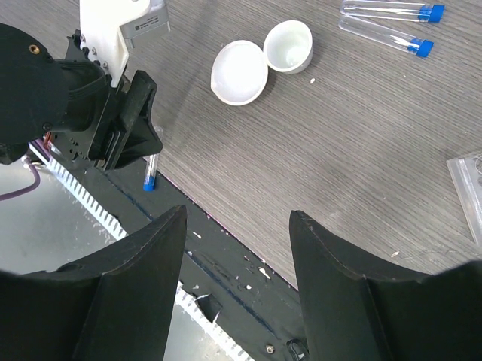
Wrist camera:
Suppose both were swapped for identical balls at the same spots. Which ball would appear tinier, the blue-capped tube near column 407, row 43 or the blue cap near column 149, row 182?
[A] the blue-capped tube
[B] the blue cap
[B]
As the camera sees it, on which side, left or right, is the blue-capped tube free to be touched without a sideways swipe also catching the blue cap near column 149, row 182?
[A] left
[B] right
[B]
With only the camera's flash lighting them and equally reflective surfaces, which should I tell someone will look dimmer, the blue cap near column 149, row 182 or the blue-capped tube?
[A] the blue-capped tube
[B] the blue cap
[B]
Which is horizontally closer to the image's left edge, the blue-capped tube or the blue cap near column 149, row 182?
[A] the blue-capped tube
[B] the blue cap
[B]
Reading the picture upward from its lower edge, which comes last, the blue-capped tube or the blue cap near column 149, row 182?
[A] the blue cap
[B] the blue-capped tube
[B]
